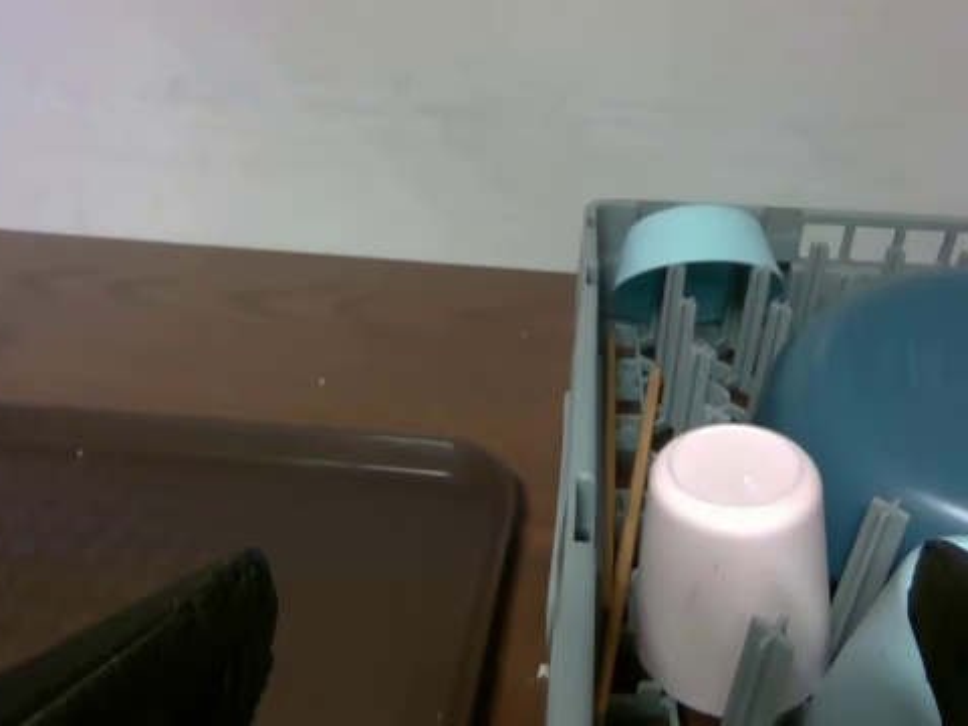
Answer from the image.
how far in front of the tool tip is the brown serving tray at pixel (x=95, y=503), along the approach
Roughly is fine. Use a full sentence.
The approach depth from the fingertips to the brown serving tray at pixel (x=95, y=503) is about 20 cm.
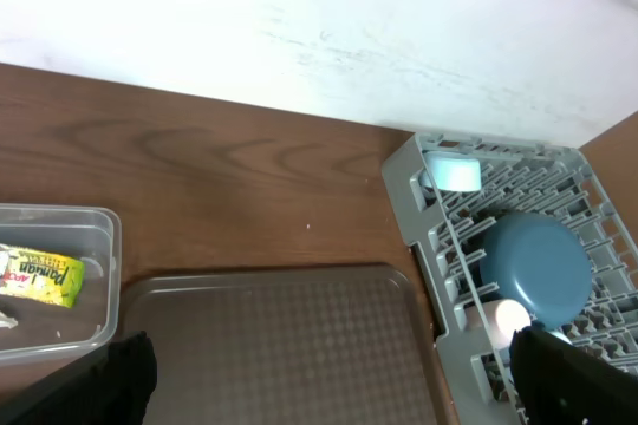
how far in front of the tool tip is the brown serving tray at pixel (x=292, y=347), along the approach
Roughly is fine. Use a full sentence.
The approach depth from the fingertips to the brown serving tray at pixel (x=292, y=347) is about 29 cm.
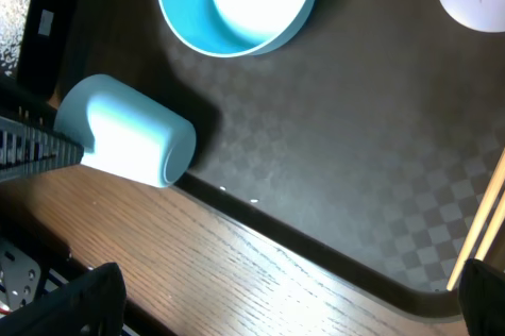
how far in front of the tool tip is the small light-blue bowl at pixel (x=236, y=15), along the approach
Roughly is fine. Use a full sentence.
The approach depth from the fingertips to the small light-blue bowl at pixel (x=236, y=15) is about 23 cm.
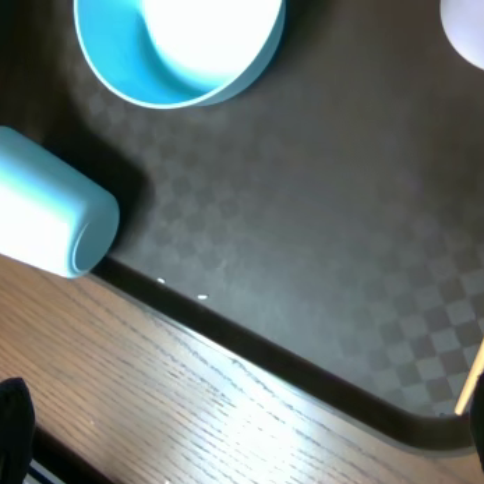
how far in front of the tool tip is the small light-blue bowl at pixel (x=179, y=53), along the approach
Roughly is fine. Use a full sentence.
The approach depth from the fingertips to the small light-blue bowl at pixel (x=179, y=53) is about 23 cm.
